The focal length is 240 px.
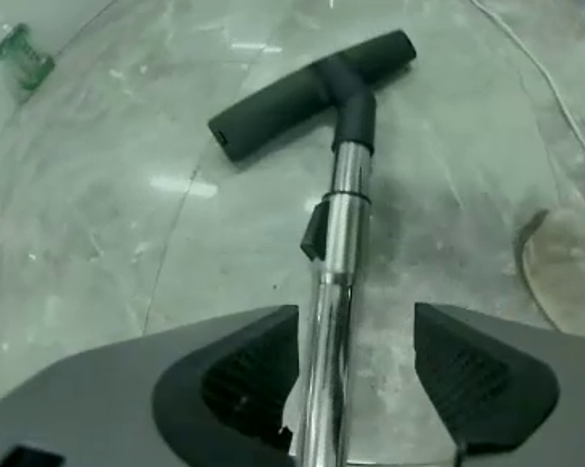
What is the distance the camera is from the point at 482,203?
0.610 ft

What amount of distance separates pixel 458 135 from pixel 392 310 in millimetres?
200

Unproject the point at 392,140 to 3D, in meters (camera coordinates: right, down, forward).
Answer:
(0.101, -0.096, 0.222)

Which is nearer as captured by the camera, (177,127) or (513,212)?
(513,212)

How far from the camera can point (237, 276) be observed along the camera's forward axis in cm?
21.7

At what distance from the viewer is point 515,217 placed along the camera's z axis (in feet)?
0.571

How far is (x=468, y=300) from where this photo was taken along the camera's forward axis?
0.169m

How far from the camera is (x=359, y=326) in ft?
0.608

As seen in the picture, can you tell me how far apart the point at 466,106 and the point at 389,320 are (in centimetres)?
26.3

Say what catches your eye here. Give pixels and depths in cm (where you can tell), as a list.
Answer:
- white cable (553, 87)
- grey marble floor (140, 233): 24.8 cm
- wand (349, 233): 16.7 cm
- bottle (23, 60)

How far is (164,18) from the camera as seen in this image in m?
0.392

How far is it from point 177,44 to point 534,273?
589 millimetres

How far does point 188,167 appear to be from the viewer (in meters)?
0.258

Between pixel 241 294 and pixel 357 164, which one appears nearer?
pixel 357 164

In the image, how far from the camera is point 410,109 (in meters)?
0.229

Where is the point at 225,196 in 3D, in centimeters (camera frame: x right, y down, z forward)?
(-6.5, -3.4, 23.9)

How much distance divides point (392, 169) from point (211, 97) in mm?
243

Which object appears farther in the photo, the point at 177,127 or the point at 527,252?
the point at 177,127
